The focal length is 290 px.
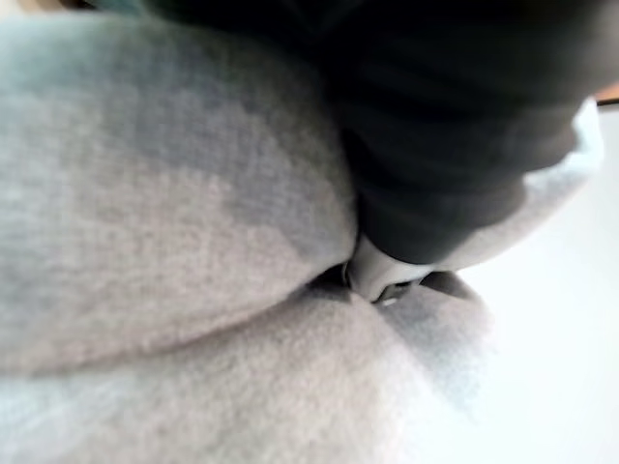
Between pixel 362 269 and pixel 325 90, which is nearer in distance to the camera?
pixel 325 90

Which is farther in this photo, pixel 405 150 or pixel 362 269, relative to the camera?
pixel 362 269

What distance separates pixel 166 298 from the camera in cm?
6.5

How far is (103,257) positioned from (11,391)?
0.105 ft

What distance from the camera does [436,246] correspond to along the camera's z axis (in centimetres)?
8.2

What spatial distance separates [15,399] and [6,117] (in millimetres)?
54

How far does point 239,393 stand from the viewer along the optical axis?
0.241 ft

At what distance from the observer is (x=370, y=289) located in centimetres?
9.7

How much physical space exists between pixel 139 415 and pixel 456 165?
3.42 inches

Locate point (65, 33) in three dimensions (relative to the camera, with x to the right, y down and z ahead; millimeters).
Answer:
(-47, -39, 54)

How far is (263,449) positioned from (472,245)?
3.17 inches

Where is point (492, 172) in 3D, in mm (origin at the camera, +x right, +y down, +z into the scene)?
(38, -15, 63)

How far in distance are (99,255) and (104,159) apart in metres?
0.02

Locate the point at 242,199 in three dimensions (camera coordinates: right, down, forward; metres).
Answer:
(-0.018, -0.010, 0.069)

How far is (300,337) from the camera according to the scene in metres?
0.09

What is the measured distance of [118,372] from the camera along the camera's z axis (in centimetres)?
6.5

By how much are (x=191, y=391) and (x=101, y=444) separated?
0.72 inches

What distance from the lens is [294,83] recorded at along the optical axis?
0.227 ft

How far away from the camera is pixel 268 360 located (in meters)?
0.08

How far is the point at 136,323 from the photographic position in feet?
0.21

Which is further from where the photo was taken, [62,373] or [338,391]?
[338,391]
